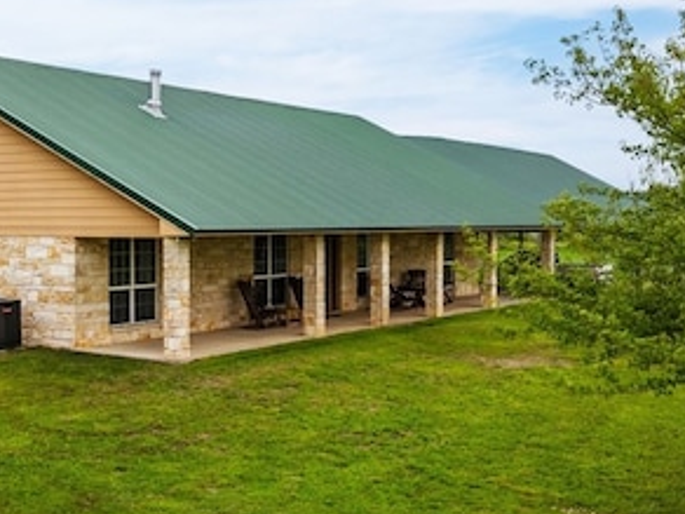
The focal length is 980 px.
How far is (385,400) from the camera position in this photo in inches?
557

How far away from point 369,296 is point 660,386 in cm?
1602

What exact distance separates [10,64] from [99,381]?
345 inches

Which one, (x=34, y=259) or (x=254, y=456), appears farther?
(x=34, y=259)

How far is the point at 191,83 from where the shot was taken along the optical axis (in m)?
28.8

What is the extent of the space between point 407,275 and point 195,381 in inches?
520

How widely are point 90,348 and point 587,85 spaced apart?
10.9 m

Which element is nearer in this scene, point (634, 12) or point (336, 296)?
point (634, 12)

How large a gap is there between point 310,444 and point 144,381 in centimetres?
408

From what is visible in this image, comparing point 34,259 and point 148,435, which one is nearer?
point 148,435

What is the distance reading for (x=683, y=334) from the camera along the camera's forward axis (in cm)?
847

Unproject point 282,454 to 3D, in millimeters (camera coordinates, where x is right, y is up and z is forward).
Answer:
(-678, -2199, 10985)

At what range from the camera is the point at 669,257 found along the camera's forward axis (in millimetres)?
8409

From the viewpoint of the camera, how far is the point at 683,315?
27.6ft

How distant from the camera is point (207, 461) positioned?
10564 millimetres

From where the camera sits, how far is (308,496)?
941 centimetres

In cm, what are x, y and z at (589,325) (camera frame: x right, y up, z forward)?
(209, -58, 874)

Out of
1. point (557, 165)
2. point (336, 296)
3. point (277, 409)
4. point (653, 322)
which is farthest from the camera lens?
point (557, 165)

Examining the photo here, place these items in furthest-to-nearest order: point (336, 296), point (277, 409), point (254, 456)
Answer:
point (336, 296)
point (277, 409)
point (254, 456)

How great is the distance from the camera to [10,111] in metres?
16.9

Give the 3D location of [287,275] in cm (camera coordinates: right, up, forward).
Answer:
(-128, -43, 2256)

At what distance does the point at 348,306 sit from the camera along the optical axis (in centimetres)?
2468

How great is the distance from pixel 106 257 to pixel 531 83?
10.7 metres
